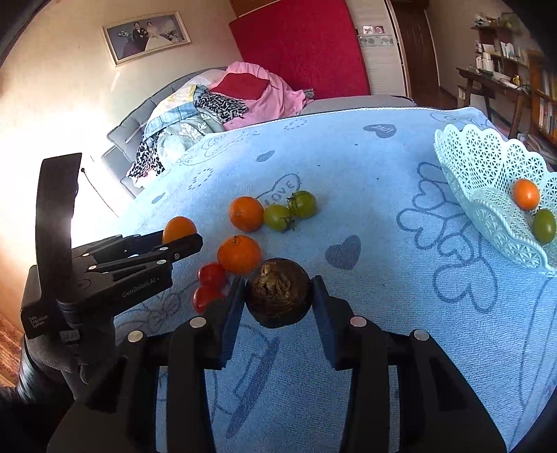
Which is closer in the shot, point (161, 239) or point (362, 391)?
point (362, 391)

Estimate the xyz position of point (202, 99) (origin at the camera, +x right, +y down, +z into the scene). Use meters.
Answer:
(-0.504, -0.892, 1.220)

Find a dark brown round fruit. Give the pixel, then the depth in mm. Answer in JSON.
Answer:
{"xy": [279, 293], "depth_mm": 109}

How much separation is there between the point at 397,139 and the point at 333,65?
2806 mm

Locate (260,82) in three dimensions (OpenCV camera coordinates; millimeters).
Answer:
(-138, -1303, 1592)

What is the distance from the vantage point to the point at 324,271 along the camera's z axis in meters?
0.173

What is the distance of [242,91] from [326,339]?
1.850 metres

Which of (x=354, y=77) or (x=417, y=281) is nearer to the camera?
(x=417, y=281)

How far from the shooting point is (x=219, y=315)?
0.085m

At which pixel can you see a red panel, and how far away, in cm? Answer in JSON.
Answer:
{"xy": [299, 45], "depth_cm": 211.1}

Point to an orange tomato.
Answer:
(526, 194)

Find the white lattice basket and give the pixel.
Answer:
(487,167)

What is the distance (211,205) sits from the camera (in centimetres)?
30.3

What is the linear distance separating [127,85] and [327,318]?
7.525 feet

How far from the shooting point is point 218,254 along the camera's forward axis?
18.8 centimetres

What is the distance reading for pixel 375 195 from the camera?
0.703 ft

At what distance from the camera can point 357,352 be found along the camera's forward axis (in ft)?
0.209

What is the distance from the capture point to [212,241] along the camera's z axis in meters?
0.246

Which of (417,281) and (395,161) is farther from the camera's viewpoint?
(395,161)

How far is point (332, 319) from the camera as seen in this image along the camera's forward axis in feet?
0.265

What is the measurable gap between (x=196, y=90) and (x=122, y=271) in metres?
1.689
